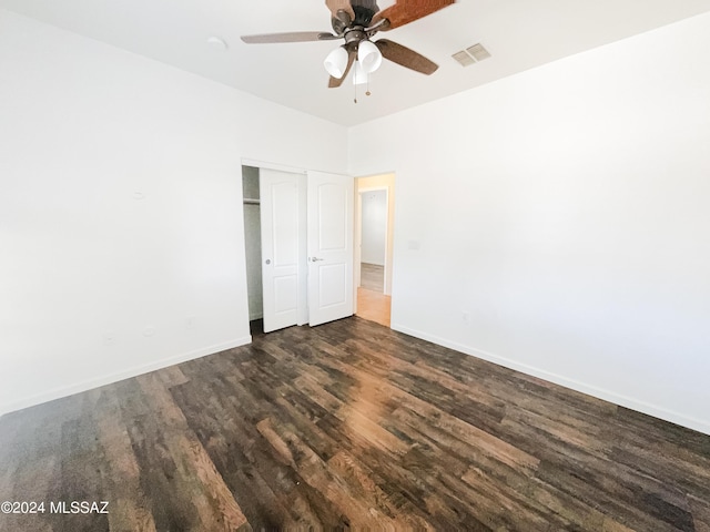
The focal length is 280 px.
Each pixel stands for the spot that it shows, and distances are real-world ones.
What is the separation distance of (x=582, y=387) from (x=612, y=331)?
572 mm

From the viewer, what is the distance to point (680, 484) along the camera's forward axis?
1648 mm

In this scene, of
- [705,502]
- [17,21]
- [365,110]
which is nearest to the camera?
[705,502]

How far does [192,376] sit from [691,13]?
4.83 meters

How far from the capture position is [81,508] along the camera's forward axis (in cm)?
148

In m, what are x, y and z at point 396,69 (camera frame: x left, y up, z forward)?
(-0.39, 1.83, 2.62)

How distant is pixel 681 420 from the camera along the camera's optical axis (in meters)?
2.14

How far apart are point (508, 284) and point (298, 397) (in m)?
2.33

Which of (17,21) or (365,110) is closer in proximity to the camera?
(17,21)

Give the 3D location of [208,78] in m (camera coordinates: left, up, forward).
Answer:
(1.52, 1.94, 2.91)

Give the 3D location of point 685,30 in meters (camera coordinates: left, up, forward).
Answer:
(-2.31, 1.65, 1.97)

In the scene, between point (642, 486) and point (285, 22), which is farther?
point (285, 22)

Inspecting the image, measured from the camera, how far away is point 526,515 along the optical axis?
145cm

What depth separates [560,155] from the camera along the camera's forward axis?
253 cm

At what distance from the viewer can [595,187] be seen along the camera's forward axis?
238cm

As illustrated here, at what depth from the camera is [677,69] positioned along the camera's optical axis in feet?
6.61

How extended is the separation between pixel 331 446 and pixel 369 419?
38 cm

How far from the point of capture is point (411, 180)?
11.9ft

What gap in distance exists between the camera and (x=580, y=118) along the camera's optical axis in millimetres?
2400

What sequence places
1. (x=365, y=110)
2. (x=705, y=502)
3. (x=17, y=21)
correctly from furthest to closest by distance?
(x=365, y=110), (x=17, y=21), (x=705, y=502)

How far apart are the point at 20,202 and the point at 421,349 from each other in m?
3.84

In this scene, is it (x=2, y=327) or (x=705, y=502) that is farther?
(x=2, y=327)

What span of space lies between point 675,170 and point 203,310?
14.2 ft
